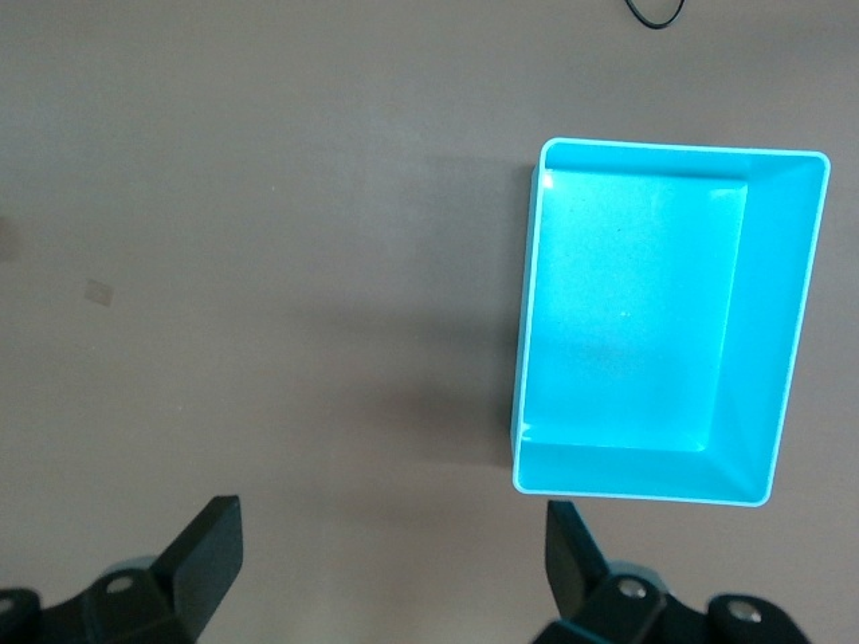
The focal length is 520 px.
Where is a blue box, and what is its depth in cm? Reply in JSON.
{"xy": [673, 251], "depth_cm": 53.9}
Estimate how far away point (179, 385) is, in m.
0.581
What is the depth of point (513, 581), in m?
0.612
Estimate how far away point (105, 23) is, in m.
0.518
